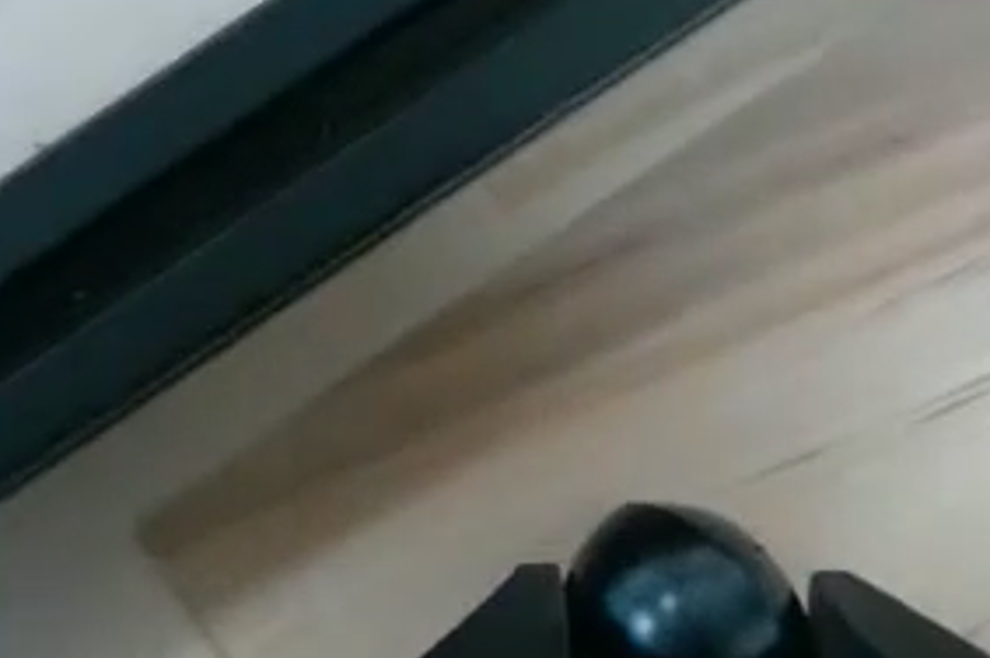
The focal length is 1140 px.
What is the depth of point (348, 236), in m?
0.113
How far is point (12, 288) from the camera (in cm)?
10.9
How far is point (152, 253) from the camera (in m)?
0.111
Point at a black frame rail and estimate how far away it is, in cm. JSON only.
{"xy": [411, 61], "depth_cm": 11.4}
